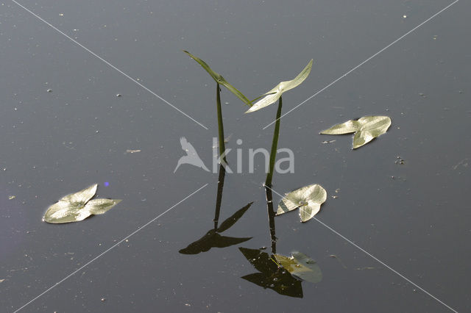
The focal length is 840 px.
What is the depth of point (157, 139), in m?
1.492
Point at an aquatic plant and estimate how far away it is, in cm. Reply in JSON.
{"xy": [218, 107], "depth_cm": 136.1}
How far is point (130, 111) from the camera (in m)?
1.559
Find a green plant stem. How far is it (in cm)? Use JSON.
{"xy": [274, 145], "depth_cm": 136.0}
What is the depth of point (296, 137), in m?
1.476
